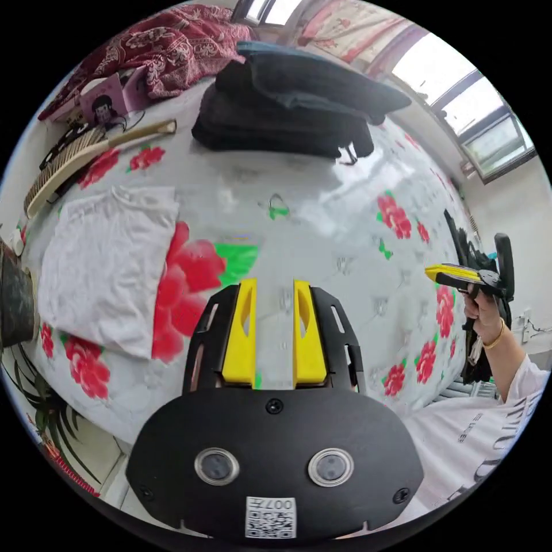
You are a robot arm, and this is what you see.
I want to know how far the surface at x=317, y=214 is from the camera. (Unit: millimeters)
Estimated at 313mm.
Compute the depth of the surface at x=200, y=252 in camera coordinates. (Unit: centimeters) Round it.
About 24cm.
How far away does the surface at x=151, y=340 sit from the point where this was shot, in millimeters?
Around 190mm.
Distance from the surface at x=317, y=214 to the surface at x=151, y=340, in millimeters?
Straight line: 374mm.
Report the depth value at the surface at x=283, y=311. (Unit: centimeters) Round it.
26cm, roughly.
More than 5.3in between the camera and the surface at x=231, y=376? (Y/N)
N
